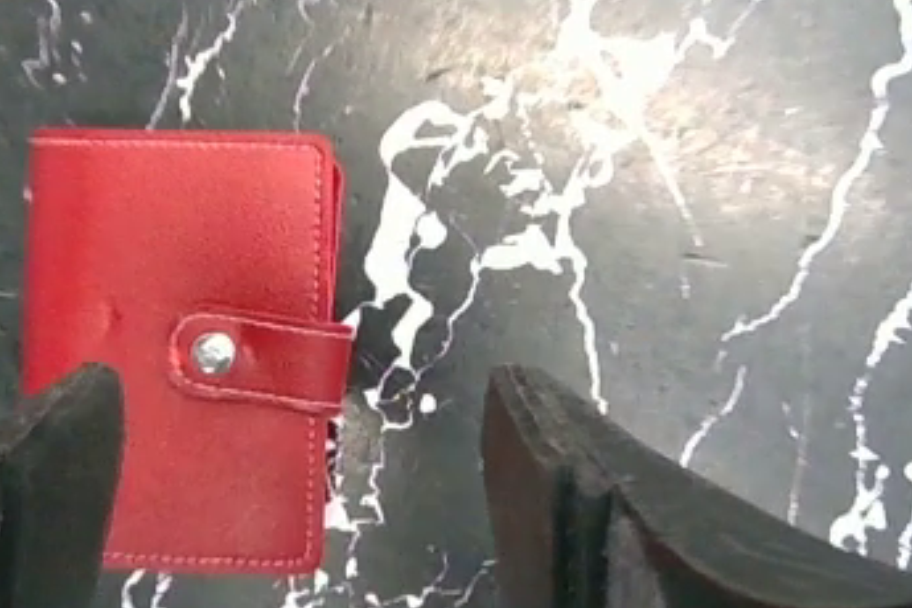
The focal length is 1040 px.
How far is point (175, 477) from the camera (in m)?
0.246
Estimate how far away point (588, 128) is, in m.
0.253
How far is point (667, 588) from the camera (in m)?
0.082
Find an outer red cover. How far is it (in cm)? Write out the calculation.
Position in the image: (165, 236)
Opposite edges: (183, 569), (190, 133)
Apparent size = √((190 − 183)² + (569 − 133)²) = 436 px
Real size ≈ 10.3 cm
Distance = focal length × real size ÷ apparent size = 1040 × 10.3 ÷ 436 = 24.6 cm
